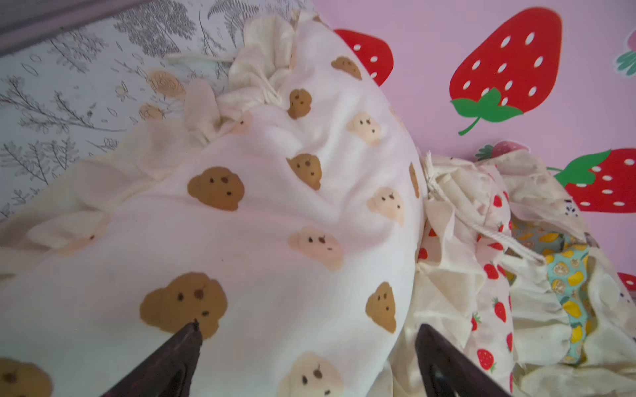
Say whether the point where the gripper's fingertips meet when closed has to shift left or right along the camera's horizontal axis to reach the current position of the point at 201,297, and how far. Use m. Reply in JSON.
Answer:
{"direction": "left", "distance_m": 0.061}

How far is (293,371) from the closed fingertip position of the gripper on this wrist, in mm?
46

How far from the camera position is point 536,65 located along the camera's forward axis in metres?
0.40

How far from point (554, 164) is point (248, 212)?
671mm

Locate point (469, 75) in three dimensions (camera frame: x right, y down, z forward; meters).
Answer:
(0.312, -0.238, 0.434)

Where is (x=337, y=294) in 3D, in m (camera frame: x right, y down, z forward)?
(0.017, 0.056, 0.146)

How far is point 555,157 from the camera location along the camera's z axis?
1.560 ft

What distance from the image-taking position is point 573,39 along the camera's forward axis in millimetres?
359

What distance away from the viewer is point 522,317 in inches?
10.86

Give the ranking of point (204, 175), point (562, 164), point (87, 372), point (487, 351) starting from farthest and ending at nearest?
point (562, 164), point (487, 351), point (204, 175), point (87, 372)

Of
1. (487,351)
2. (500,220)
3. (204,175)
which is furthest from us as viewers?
(500,220)

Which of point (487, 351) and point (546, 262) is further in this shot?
point (546, 262)

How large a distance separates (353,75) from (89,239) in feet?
0.86

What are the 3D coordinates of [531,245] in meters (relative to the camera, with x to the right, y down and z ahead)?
(0.316, 0.054, 0.316)

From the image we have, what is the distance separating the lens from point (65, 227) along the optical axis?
129mm

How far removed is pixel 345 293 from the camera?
0.15m

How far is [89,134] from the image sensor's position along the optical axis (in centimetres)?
19.3

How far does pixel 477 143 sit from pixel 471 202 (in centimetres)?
33.0

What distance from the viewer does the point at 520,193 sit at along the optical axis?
41.4 cm

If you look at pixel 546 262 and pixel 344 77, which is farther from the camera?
pixel 546 262

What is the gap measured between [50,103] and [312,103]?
8.77 inches

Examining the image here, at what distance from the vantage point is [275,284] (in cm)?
13.4

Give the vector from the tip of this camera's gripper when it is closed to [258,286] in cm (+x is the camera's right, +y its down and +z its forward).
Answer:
(-3.1, -0.5, 3.6)

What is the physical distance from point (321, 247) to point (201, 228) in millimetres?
79

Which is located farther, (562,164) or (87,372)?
(562,164)

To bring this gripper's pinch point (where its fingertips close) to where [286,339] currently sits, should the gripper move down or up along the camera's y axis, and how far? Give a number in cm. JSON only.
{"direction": "down", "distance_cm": 2.1}

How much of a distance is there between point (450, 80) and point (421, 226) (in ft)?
1.18
